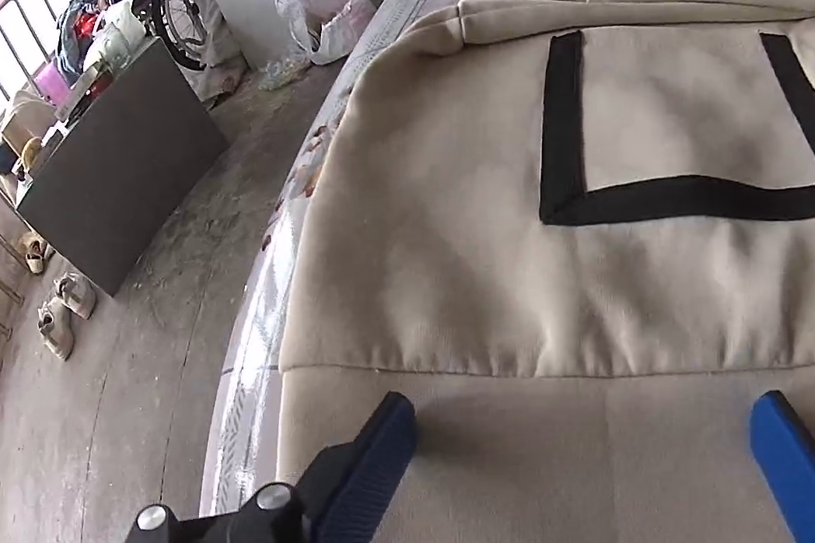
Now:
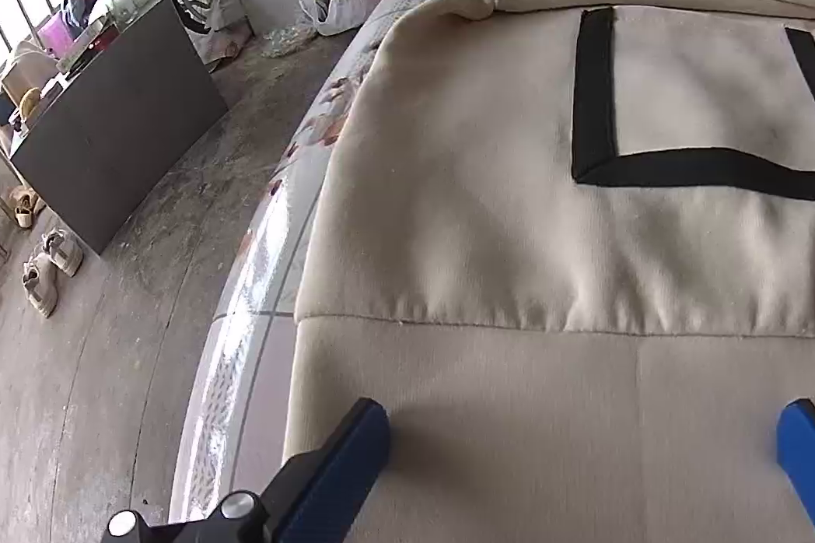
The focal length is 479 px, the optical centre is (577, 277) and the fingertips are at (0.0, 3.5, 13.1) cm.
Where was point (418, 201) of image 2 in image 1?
[391, 251]
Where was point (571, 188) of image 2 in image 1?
[539, 230]
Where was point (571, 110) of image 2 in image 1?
[540, 146]
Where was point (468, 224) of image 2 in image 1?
[440, 272]
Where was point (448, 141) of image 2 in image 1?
[419, 188]
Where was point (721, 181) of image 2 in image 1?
[690, 211]
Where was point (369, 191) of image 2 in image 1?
[344, 243]
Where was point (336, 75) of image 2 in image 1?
[317, 121]
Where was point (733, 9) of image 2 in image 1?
[705, 19]
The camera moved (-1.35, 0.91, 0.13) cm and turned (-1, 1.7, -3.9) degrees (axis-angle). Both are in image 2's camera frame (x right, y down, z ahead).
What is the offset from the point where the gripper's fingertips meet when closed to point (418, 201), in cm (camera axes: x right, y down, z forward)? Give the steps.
In image 1: (391, 251)
Lens distortion: too large to triangulate
Depth: about 13.8 cm
Right of the camera: about -4.8 cm
Down from the camera: about -2.3 cm
Offset = (right, down, depth) - fingertips = (-4.8, -2.3, 13.8) - (0.0, 3.5, 13.1) = (-4.8, -5.8, 0.7) cm
Would the fingertips close on that exact spot? no
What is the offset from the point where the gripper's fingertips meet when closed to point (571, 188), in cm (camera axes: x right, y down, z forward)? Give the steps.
In image 1: (539, 230)
Lens distortion: small
Without the rotation = (539, 230) rotated by (1, -1.7, 3.9) degrees = (528, 218)
Disparity in x = 528 - 571 = -43 px
Pixels from centre = 528 - 577 = -49 px
Depth = (focal length * move right - pixels from centre * move ahead) / disparity = (479 * (-1.35) - (-49) * 0.13) / (-43) = (-646.65 - (-6.37)) / (-43) = -640.28 / (-43) = 14.9 cm
Right of the camera = (x - centre x) * depth / focal length = (571 - 577) * 14.9 / 479 = -0.2 cm
Down from the camera = (y - centre y) * depth / focal length = (188 - 277) * 14.9 / 479 = -2.8 cm
Offset = (right, down, depth) - fingertips = (-0.2, -2.8, 14.9) - (0.0, 3.5, 13.1) = (-0.2, -6.3, 1.8) cm
Would the fingertips close on that exact spot? no
